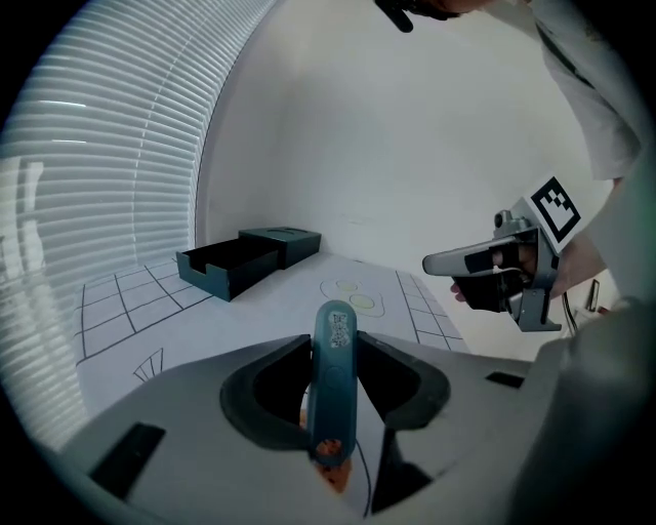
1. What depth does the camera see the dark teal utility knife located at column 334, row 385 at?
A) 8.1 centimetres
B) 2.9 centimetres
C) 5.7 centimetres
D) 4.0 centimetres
A
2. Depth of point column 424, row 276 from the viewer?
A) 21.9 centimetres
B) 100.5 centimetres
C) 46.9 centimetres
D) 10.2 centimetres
C
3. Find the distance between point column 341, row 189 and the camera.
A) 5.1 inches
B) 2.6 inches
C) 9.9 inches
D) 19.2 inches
D
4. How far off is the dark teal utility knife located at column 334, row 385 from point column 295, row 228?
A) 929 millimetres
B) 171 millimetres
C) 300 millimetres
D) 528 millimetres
D
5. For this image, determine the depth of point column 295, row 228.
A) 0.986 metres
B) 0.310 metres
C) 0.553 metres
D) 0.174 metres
C
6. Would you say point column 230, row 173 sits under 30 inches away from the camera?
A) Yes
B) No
A
